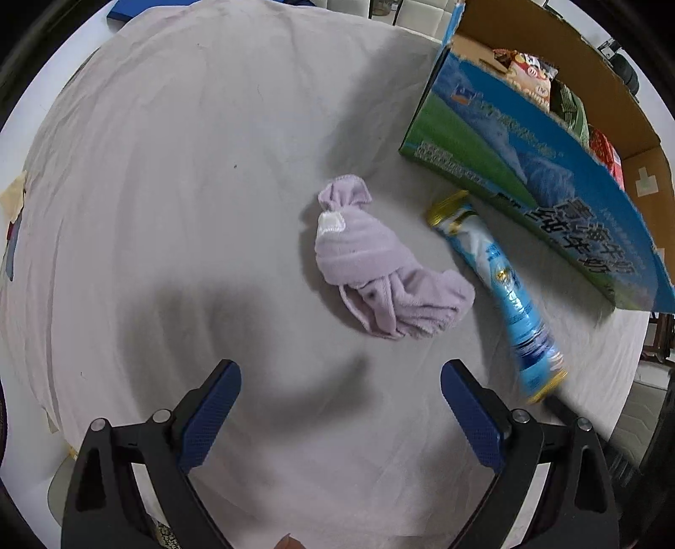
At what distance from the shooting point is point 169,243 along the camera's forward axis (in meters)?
0.166

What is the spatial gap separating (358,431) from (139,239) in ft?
0.739

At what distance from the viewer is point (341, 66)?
0.555 feet

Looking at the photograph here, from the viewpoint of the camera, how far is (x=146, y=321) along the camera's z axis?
0.164 m

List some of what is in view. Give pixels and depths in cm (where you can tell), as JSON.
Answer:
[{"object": "crumpled lilac cloth", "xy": [380, 275], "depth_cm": 15.7}, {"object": "grey sheet", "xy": [169, 190], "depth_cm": 16.7}, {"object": "cardboard box", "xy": [544, 178]}, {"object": "blue snack packet", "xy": [502, 292], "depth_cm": 15.6}]

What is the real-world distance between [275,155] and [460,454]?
0.271 m

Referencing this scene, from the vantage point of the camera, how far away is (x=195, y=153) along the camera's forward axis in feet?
0.551

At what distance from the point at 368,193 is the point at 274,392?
147mm

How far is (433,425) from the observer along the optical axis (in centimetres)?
15.8

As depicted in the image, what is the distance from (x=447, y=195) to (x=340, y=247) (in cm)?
9.3

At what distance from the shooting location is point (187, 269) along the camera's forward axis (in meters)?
0.166

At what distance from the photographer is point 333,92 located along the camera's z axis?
0.168 meters

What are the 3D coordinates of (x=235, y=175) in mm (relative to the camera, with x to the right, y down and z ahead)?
(-77, -81, 168)

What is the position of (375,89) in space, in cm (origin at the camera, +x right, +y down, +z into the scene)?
(3.0, -16.5, 17.1)

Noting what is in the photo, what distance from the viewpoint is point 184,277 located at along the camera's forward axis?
166mm
